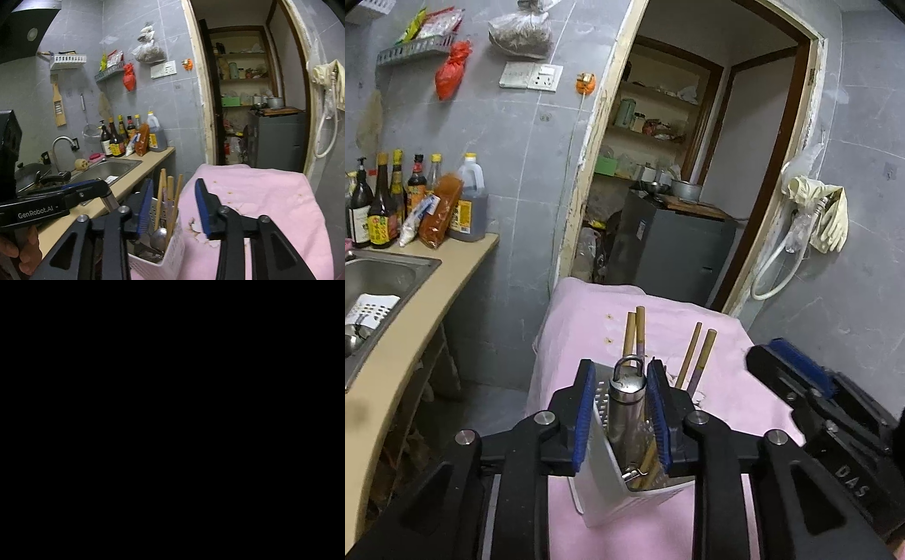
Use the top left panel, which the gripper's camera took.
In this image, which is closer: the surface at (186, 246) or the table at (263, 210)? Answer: The closer one is the surface at (186, 246).
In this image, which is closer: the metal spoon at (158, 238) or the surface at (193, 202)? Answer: The closer one is the metal spoon at (158, 238).
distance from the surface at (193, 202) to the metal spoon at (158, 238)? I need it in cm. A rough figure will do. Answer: They're about 23 cm apart.
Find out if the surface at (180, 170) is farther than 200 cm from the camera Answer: No.
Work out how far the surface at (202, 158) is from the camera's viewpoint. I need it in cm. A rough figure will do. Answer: Its depth is about 88 cm.
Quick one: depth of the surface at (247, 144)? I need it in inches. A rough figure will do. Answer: I'd say 59 in.
